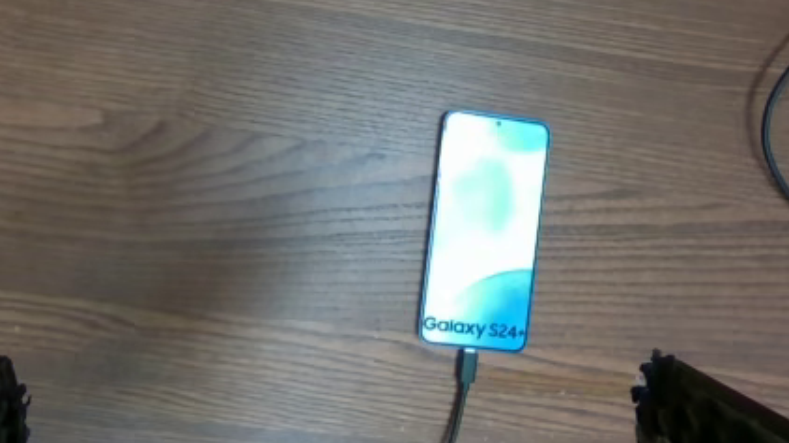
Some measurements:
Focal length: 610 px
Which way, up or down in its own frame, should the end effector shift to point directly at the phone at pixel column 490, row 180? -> Down.
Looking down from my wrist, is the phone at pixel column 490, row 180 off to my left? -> No.
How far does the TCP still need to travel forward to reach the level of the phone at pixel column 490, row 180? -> Roughly 11.8 in.
